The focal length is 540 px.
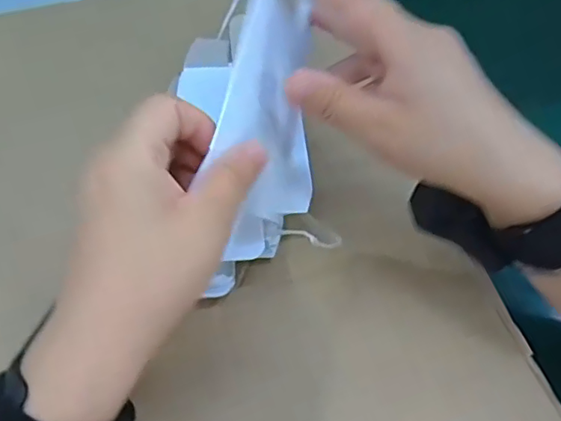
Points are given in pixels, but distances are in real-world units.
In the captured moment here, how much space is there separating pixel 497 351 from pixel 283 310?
124mm

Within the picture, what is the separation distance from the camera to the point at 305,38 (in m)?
0.300

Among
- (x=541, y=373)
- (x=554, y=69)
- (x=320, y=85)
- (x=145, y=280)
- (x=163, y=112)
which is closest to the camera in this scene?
(x=145, y=280)

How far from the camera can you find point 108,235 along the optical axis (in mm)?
204

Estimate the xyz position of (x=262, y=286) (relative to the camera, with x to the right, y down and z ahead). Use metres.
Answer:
(-0.012, 0.046, 0.339)

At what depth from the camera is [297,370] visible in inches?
12.94

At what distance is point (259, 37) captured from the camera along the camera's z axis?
25.3 cm

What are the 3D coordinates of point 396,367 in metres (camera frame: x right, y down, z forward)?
(0.066, 0.090, 0.328)

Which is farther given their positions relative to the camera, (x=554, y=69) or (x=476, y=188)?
(x=554, y=69)

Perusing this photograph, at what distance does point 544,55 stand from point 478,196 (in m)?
0.421

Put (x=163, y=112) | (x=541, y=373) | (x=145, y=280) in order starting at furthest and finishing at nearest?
1. (x=541, y=373)
2. (x=163, y=112)
3. (x=145, y=280)

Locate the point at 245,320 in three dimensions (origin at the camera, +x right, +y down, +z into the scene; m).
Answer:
(-0.022, 0.065, 0.333)

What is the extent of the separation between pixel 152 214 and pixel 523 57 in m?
0.538

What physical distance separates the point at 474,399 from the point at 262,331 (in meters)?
0.124

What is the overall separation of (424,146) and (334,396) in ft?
0.533

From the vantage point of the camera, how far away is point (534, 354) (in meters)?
0.322

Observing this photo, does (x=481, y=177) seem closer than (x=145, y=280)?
No

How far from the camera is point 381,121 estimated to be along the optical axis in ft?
0.786

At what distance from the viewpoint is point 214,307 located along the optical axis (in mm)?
330

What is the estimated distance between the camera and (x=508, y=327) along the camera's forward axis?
331 mm

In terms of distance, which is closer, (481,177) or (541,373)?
(481,177)

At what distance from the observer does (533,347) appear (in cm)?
32.2

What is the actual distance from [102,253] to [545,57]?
1.796 feet
